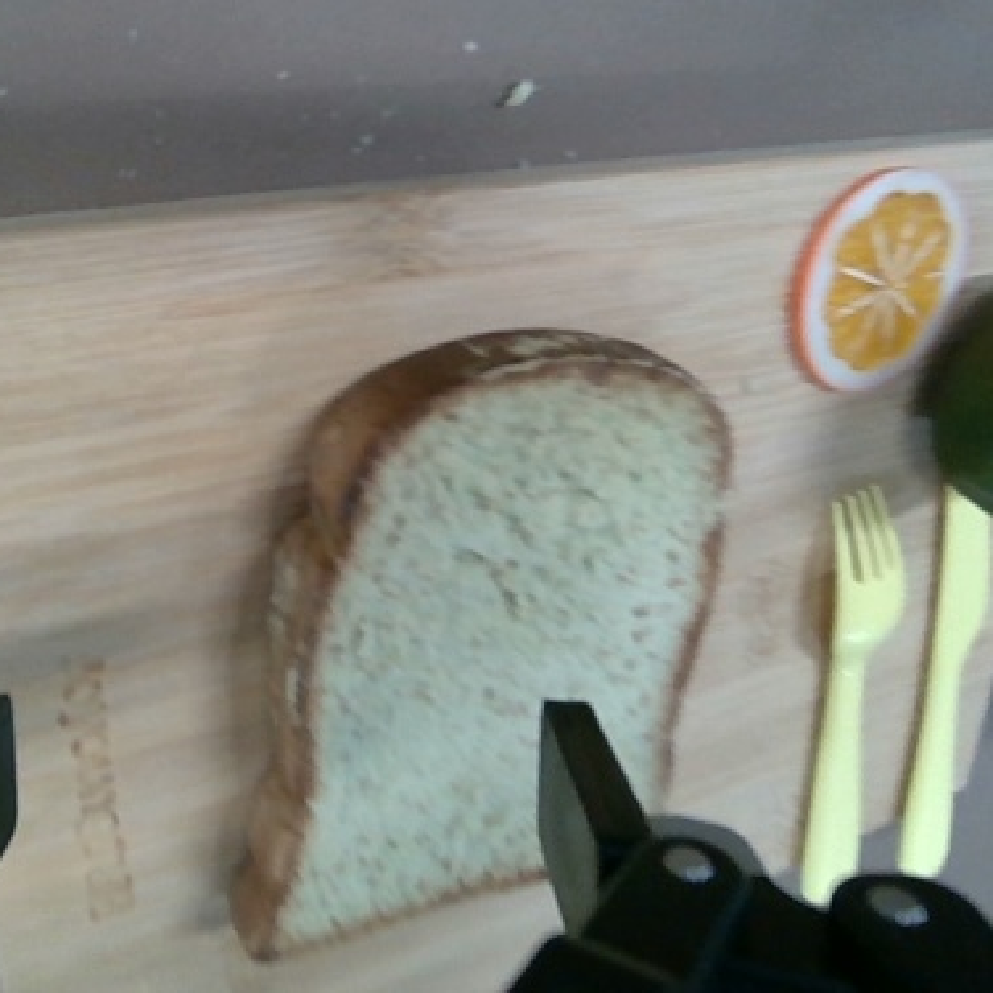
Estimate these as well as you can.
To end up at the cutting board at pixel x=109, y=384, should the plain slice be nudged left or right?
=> left
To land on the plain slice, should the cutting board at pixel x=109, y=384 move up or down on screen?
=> down
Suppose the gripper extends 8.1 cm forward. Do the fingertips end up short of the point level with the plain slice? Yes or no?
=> no
